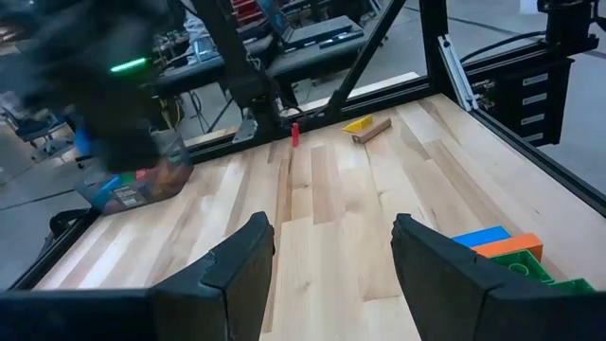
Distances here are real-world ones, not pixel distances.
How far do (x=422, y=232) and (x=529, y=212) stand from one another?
0.949 ft

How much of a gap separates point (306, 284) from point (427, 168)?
0.229 m

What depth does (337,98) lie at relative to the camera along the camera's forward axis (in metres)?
0.615

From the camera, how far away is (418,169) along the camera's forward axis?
42.1cm

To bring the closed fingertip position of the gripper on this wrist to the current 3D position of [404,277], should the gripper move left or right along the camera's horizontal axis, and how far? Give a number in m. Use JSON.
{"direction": "right", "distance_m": 0.020}

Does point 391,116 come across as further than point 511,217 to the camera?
Yes

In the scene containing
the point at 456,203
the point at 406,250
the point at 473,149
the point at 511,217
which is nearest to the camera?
the point at 406,250

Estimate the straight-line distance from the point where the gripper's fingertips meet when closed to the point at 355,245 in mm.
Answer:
243

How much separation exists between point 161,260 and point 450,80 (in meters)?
0.577

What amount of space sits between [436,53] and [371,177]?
0.298 metres

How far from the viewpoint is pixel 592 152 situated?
1377 mm

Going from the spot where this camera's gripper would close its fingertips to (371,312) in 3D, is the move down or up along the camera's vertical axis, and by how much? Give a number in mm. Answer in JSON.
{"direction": "down", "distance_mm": 103}

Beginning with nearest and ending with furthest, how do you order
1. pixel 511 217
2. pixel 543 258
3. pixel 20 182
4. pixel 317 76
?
pixel 543 258 < pixel 511 217 < pixel 317 76 < pixel 20 182

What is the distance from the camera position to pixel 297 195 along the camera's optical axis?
0.458 m

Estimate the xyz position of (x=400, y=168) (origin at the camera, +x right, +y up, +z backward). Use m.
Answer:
(0.134, 0.008, -0.437)

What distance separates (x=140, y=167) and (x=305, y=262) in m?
0.200

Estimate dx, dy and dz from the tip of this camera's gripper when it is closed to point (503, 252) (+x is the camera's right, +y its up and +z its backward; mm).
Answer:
(153, -46, -142)

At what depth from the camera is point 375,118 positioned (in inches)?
23.57

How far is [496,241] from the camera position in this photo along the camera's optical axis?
0.888ft

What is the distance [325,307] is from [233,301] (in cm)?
24.9

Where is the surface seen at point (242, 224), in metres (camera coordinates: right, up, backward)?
(-0.091, -0.073, -0.442)

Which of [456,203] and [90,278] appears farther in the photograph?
[90,278]

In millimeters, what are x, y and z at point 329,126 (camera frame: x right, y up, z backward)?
(50, 97, -635)

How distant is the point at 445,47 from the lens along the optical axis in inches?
21.35

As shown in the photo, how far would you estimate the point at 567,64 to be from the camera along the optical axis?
0.567m

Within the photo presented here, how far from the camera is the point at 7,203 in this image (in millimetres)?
3627

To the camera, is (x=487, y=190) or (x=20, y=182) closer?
(x=487, y=190)
